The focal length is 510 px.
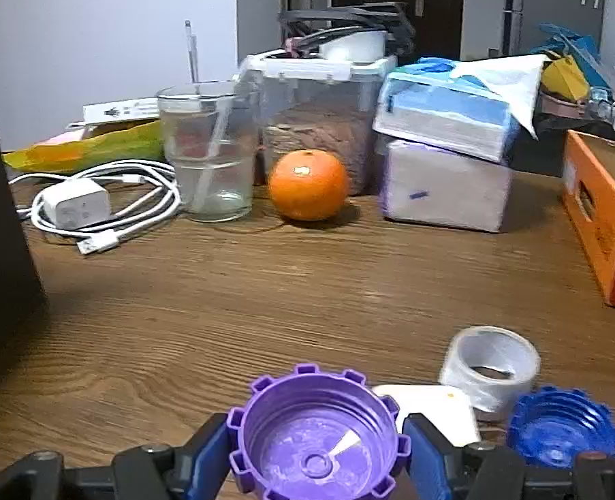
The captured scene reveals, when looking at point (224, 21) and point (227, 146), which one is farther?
point (224, 21)

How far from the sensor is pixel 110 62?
268.3cm

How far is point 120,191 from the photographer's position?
19.53 inches

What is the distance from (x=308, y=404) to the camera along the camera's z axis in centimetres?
15.5

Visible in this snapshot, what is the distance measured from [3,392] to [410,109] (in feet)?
1.129

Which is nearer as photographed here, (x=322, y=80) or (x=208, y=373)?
(x=208, y=373)

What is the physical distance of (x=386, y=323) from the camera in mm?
299

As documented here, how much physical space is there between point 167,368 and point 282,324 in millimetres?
74

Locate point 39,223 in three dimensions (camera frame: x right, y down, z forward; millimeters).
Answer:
(-229, -27, 395)

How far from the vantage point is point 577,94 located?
7.194 ft

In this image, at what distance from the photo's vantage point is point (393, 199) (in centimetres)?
41.3

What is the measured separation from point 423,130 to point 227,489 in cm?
30.1

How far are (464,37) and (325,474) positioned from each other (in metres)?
4.750

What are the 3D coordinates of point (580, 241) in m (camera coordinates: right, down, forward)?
(0.235, -0.012, 0.397)

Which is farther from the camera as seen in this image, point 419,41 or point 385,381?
point 419,41

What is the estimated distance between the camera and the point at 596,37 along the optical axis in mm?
2460

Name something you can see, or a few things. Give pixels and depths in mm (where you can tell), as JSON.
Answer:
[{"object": "wooden table", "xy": [255, 295], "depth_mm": 324}, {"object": "purple cap", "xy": [320, 447], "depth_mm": 145}, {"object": "clear glass", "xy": [206, 152]}]

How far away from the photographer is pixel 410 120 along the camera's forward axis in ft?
1.277
